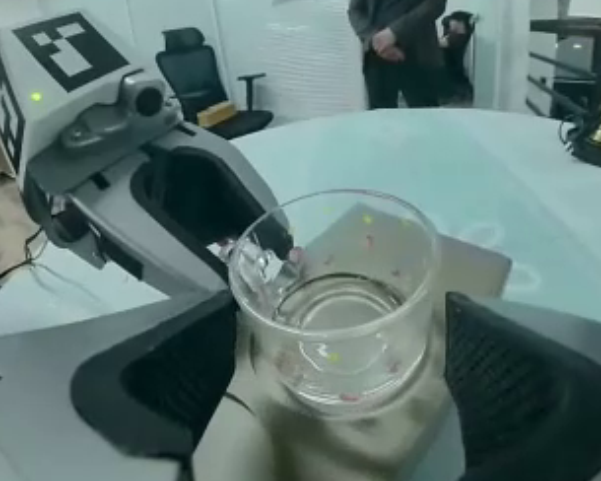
From the viewpoint of this photo, the surface at (600, 131) is 0.28 m away.
The estimated distance from the surface at (77, 115) to the surface at (600, 131) is 0.57 m.
Measured in 3D, the distance from the surface at (97, 276) to the surface at (300, 99) is 1.87 m.
Along the camera's viewing axis, the surface at (460, 40) is 2.48 m out.
The surface at (462, 2) and the surface at (460, 40) sit about 0.71 m from each other.
Seen from the camera, the surface at (97, 276) lies at a depth of 0.32 m.
